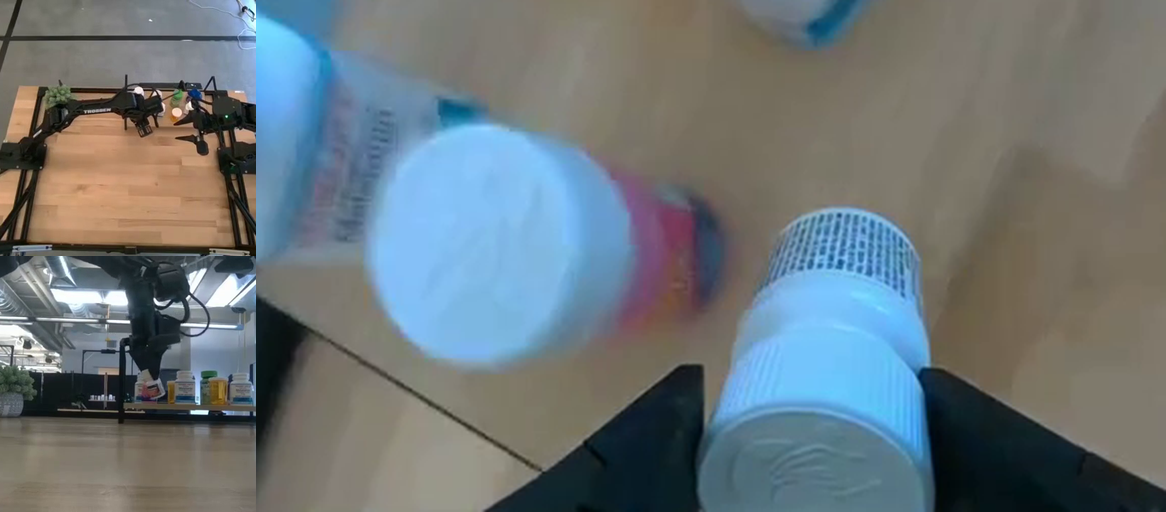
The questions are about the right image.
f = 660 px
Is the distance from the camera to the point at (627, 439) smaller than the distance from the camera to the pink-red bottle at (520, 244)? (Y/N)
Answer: Y
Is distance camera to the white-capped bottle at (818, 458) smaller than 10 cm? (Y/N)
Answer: Y
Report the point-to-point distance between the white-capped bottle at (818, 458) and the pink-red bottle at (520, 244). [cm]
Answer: 5.3 cm
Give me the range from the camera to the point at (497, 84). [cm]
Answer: 18.7 cm
